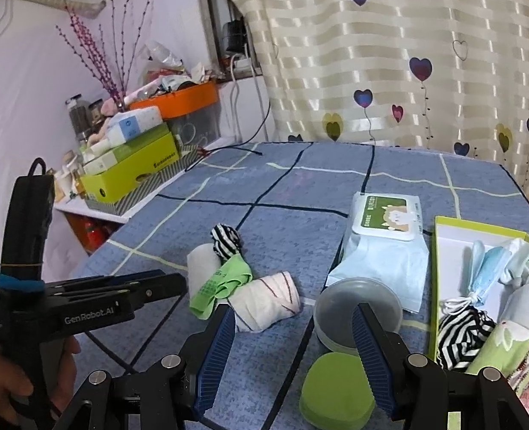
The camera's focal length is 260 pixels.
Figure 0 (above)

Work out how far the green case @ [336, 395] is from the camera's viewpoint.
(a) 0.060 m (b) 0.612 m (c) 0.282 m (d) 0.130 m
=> d
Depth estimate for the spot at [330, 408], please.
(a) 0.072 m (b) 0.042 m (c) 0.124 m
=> c
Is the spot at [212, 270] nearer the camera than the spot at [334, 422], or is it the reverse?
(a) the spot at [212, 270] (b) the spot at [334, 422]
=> b
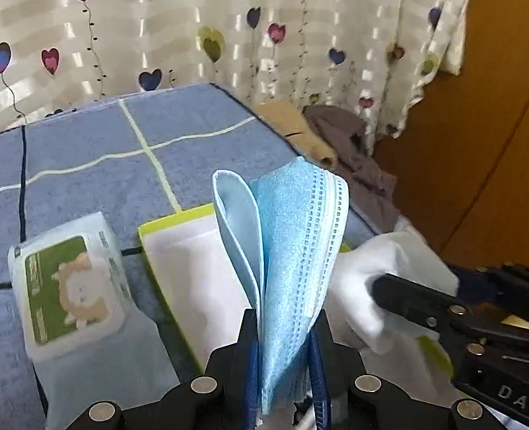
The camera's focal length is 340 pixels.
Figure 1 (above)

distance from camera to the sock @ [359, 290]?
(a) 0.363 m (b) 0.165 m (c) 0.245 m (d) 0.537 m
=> b
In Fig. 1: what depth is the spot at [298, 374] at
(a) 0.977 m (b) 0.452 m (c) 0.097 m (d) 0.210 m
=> c
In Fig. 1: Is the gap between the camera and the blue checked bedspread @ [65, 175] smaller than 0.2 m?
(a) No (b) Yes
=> a
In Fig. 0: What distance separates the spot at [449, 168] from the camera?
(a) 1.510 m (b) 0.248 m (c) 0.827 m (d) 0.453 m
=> d
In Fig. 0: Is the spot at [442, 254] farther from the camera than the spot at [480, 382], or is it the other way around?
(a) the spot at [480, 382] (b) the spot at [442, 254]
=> b
